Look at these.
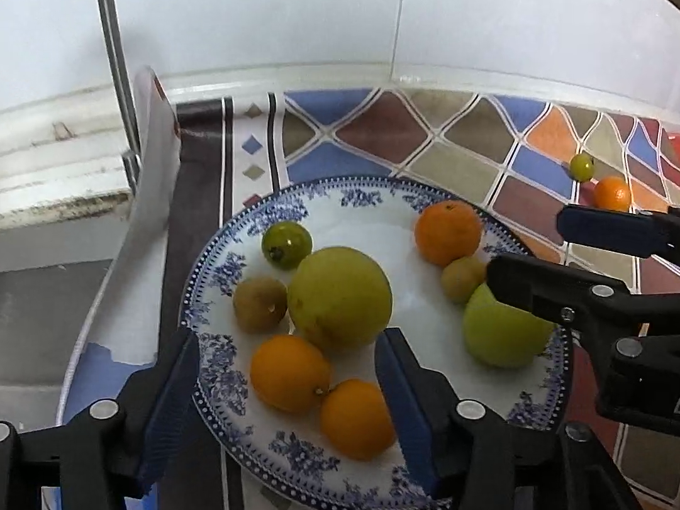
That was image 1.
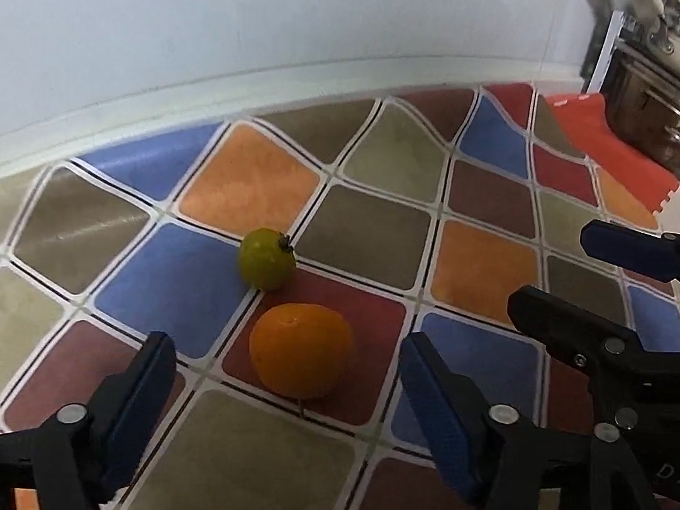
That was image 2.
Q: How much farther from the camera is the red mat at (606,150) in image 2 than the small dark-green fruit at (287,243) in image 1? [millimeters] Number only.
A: 114
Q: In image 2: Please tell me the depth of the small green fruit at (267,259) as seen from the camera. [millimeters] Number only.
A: 170
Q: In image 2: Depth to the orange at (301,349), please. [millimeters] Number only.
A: 127
